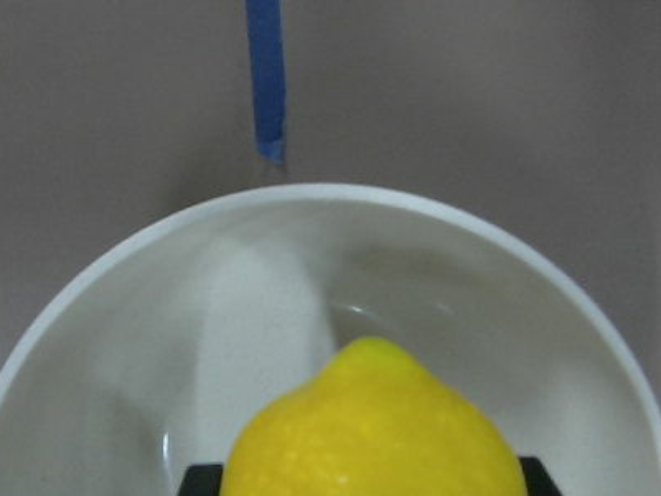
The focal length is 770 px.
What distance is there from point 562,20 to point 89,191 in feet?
0.49

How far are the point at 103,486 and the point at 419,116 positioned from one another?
13.6 cm

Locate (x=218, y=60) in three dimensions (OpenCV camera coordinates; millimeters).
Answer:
(-33, -56, 224)

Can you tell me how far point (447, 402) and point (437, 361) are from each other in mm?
80

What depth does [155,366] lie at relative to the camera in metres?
0.21

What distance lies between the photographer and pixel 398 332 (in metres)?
0.23

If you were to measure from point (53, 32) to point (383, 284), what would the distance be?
122 millimetres

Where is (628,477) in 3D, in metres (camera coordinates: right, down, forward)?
(0.068, 0.052, 0.179)

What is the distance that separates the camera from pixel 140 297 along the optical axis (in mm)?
187

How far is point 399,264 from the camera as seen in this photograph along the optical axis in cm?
21.8

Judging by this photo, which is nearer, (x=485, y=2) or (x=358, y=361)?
(x=358, y=361)

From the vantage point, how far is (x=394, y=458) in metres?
0.14

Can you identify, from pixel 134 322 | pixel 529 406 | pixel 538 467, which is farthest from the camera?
pixel 529 406

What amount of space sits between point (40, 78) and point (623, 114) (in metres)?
0.17

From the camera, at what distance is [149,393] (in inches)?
8.40

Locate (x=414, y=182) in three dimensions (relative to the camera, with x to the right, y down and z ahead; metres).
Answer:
(0.025, -0.020, 0.229)

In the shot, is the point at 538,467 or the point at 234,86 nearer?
the point at 538,467

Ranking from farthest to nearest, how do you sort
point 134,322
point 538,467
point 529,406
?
1. point 529,406
2. point 134,322
3. point 538,467

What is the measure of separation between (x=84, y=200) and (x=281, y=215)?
0.07m

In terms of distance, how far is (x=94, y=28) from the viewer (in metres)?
0.22

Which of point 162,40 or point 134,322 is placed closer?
point 134,322

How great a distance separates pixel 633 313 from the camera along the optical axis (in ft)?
0.77

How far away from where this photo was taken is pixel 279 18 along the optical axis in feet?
0.73
